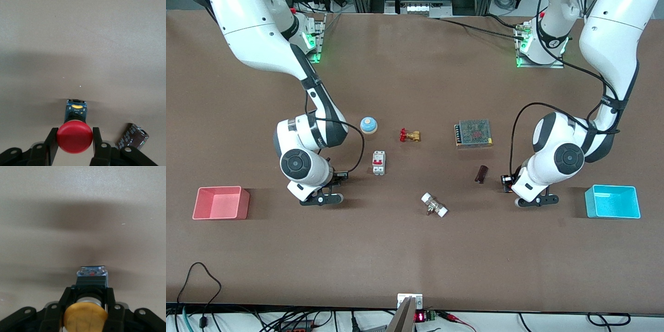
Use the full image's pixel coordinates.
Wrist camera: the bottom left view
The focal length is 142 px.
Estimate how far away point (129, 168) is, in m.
0.152
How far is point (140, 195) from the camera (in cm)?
16.0
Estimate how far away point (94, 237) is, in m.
0.173
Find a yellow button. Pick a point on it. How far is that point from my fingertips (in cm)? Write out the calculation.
Where the fingertips would meet: at (90, 296), depth ≈ 16.4 cm
Yellow button: at (86, 316), depth ≈ 10.9 cm
Ahead = object depth − fingertip depth = 10.9 − 16.4 = -5.5 cm
Right of the fingertips ≈ 0.0 cm
Down from the fingertips ≈ -0.4 cm
Total distance = √(ahead² + right² + down²) = √((-5.5)² + 0.0² + (-0.4)²) = 5.5 cm
